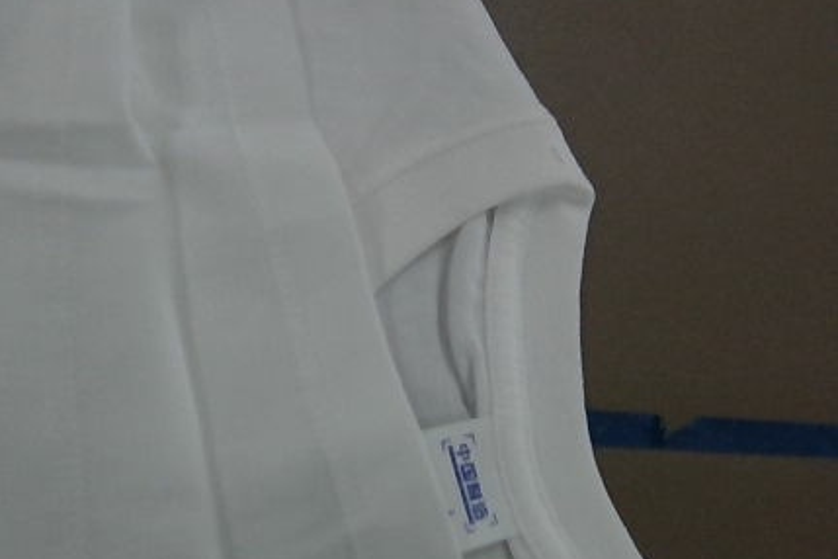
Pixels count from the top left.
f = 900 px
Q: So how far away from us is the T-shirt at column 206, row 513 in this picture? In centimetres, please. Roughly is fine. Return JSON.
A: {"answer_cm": 20}
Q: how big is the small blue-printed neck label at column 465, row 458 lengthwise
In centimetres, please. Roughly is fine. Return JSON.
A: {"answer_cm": 3}
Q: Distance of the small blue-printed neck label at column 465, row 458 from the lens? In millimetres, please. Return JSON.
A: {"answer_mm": 220}
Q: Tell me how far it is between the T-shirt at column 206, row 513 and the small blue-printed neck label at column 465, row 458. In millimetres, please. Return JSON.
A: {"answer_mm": 63}
